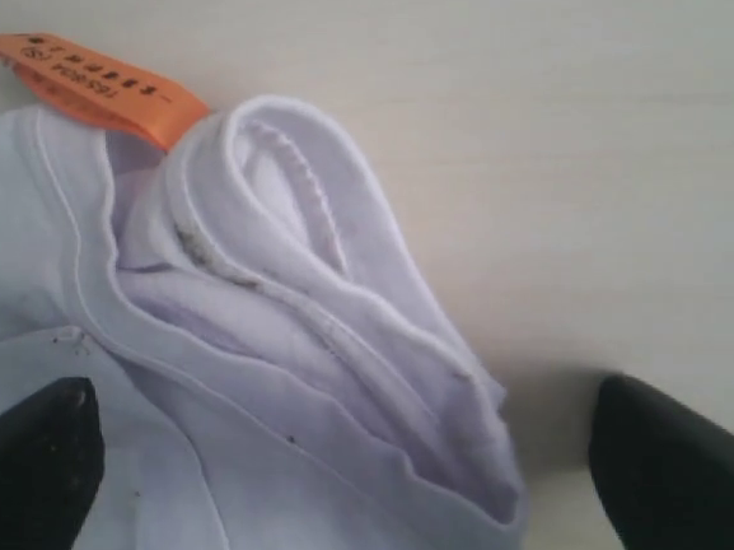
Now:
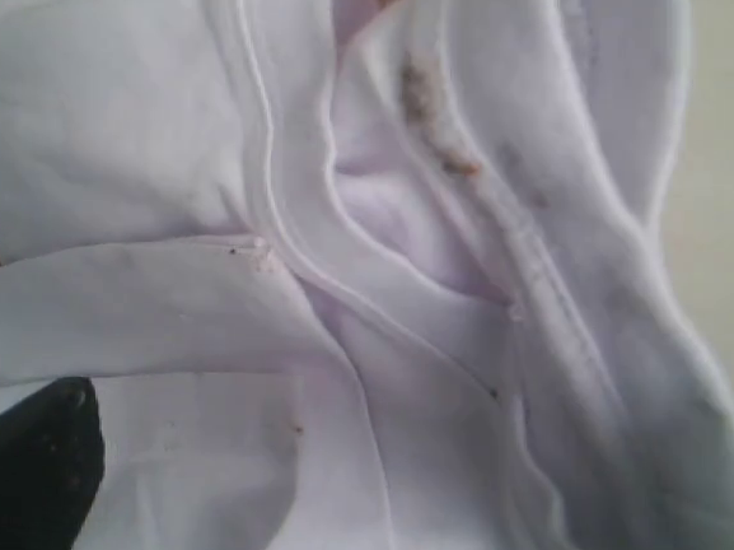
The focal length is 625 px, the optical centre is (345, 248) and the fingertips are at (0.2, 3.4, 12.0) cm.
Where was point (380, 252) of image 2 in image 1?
[163, 327]
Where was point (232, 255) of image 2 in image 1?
[55, 343]
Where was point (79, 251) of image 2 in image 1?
out of view
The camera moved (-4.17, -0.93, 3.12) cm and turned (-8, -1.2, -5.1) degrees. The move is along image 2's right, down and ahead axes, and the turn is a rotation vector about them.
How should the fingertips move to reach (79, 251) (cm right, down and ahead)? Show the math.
In image 1: out of view, so can't triangulate
Estimated depth ~ 15.0 cm
Right of the camera = (x - centre x) * depth / focal length = (79 - 345) * 15.0 / 625 = -6.4 cm
Down from the camera = (y - centre y) * depth / focal length = (251 - 248) * 15.0 / 625 = 0.1 cm
Offset = (right, down, depth) - fingertips = (-6.4, 0.1, 15.0) - (0.2, 3.4, 12.0) = (-6.6, -3.3, 3.0) cm
Between the fingers? no
